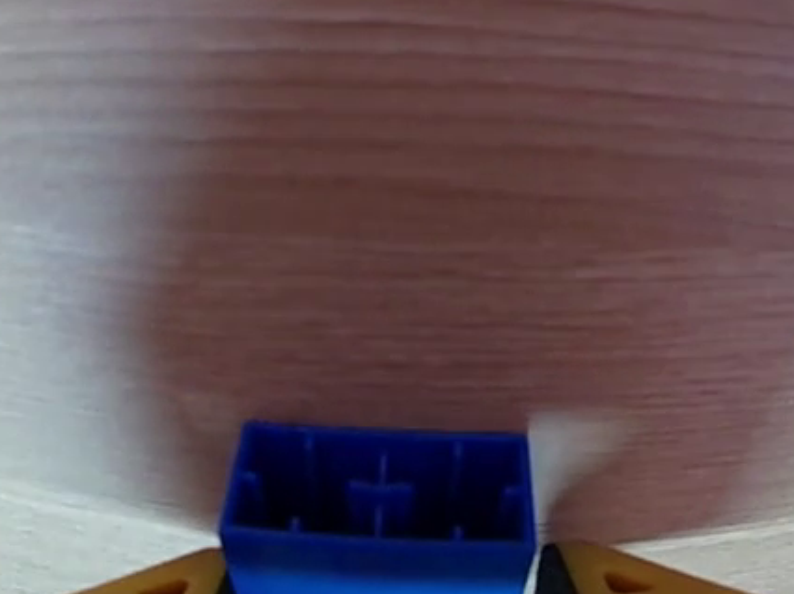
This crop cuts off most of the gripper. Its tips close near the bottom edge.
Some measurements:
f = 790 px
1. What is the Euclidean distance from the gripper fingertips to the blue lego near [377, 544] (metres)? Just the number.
0.025
